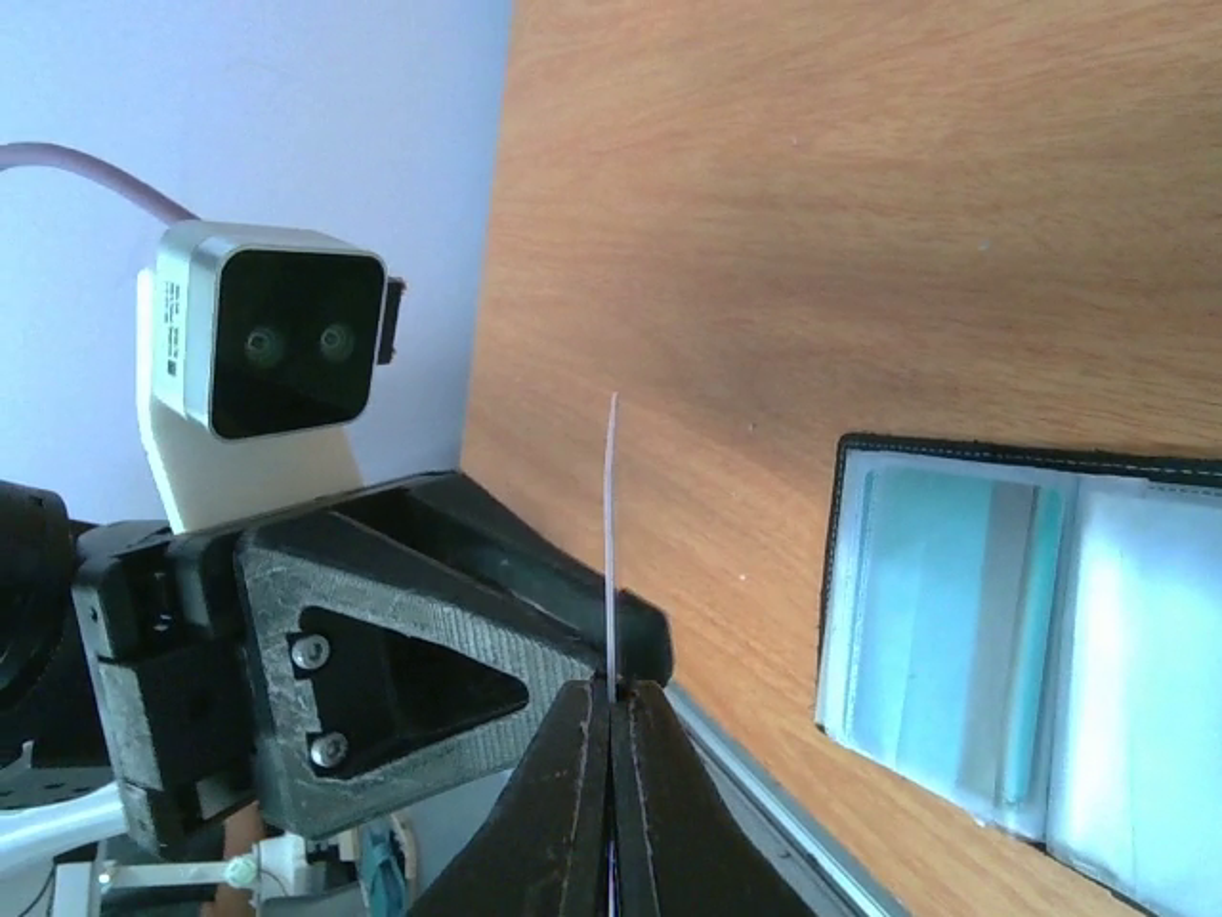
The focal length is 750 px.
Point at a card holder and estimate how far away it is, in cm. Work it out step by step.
Pixel: (1024, 597)
Endpoints: (1015, 833), (1046, 450)
Size in the image = √((1046 − 1015)² + (833 − 450)²) = 384 px
Actual size ≈ 9.9 cm
Depth = focal length × actual size ÷ size in the image = 750 × 9.9 ÷ 384 = 19.3 cm
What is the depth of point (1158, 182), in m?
0.174
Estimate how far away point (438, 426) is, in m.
0.702
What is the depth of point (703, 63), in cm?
33.9
